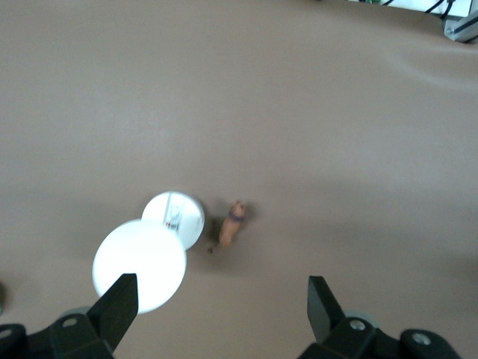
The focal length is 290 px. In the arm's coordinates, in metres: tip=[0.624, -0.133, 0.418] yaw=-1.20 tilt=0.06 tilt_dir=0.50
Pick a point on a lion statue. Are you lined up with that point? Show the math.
Lion statue: at (232, 224)
Where the gripper would land: (237, 212)
Offset right in the picture ≈ -0.010 m
Offset up in the picture ≈ -0.024 m
Picture right, in the arm's axes = (cos(yaw), sin(yaw)) = (cos(-1.20), sin(-1.20)) = (0.362, -0.932)
Picture up, in the arm's axes = (-sin(yaw), cos(yaw)) = (0.932, 0.362)
Move = offset right × picture right + offset up × picture up = -0.010 × (0.362, -0.932) + (-0.024) × (0.932, 0.362) = (-0.026, 0.001) m
Target = tip + move = (0.624, -0.133) + (-0.026, 0.001) = (0.598, -0.132) m
Length of the move = √((-0.026)² + 0.001²) = 0.026 m
Lined up (within 0.02 m)? 0.026 ≥ 0.02, so no
